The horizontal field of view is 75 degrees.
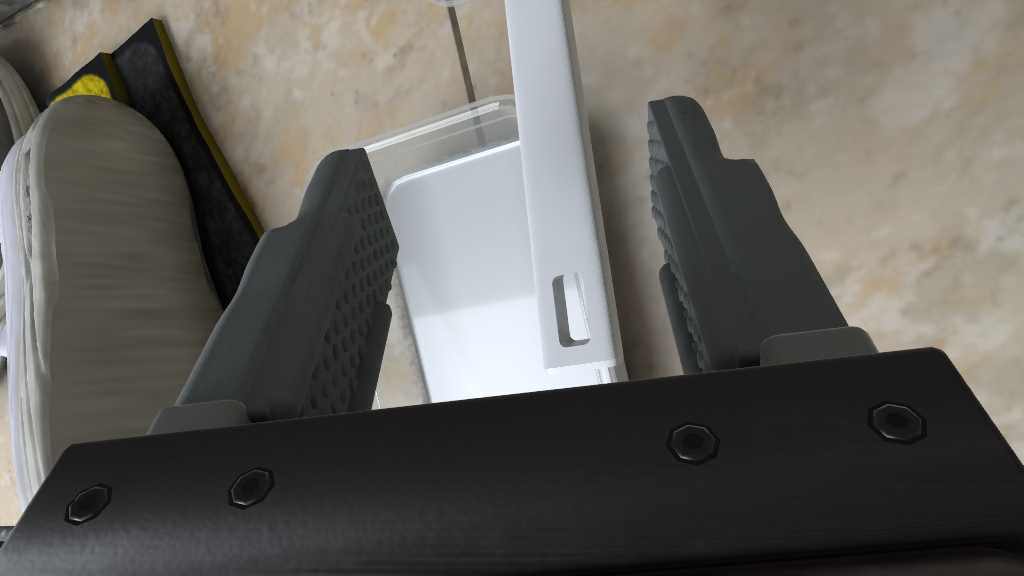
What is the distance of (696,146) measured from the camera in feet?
0.395

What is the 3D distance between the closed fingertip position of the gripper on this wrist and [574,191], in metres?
0.044

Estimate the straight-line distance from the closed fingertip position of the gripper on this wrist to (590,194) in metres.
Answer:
0.044

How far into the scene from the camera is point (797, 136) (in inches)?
10.26

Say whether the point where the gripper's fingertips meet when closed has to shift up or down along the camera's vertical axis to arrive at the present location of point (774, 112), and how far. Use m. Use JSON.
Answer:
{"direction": "up", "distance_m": 0.045}

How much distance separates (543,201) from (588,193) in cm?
1.4

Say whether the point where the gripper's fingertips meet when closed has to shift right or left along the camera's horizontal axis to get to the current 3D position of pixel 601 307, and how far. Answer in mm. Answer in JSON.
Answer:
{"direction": "right", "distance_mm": 24}

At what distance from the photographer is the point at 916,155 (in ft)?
0.805

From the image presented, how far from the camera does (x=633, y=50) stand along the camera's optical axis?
0.924 ft

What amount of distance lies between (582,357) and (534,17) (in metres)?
0.105

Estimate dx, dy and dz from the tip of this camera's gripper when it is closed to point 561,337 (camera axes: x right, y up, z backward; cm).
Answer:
(1.4, -3.9, -3.9)

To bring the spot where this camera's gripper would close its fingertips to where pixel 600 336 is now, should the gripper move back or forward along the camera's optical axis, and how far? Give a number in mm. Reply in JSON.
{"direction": "forward", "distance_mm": 32}

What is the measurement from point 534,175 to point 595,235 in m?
0.027

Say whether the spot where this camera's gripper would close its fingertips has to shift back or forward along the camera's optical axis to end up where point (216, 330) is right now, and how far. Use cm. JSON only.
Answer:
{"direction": "back", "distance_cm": 4.8}

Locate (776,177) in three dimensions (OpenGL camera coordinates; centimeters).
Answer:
(10.6, 4.4, -26.6)

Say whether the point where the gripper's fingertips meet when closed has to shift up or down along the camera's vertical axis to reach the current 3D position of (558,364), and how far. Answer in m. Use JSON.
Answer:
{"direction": "down", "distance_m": 0.046}

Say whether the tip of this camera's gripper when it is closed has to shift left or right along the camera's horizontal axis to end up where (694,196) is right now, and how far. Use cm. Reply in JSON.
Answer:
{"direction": "right", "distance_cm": 3.0}

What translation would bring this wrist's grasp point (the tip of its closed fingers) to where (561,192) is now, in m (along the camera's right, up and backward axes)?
(0.014, 0.003, -0.042)

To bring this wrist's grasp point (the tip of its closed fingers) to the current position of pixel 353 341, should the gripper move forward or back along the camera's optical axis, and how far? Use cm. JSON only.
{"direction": "back", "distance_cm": 2.8}

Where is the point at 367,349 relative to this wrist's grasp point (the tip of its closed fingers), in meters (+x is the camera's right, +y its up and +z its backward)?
(-0.028, -0.037, 0.023)
